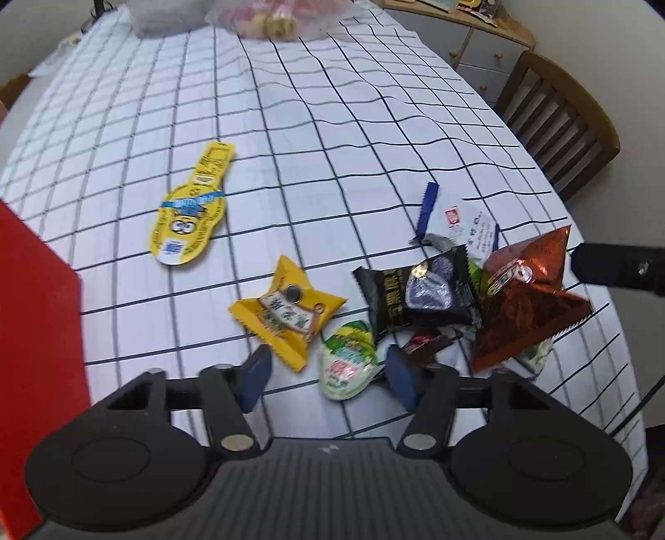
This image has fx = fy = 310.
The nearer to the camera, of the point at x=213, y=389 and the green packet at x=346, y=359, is the point at x=213, y=389.
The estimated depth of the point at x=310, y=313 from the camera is 18 cm.
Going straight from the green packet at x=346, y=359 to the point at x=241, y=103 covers 27 cm.
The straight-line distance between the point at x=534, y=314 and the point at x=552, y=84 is 94 cm.
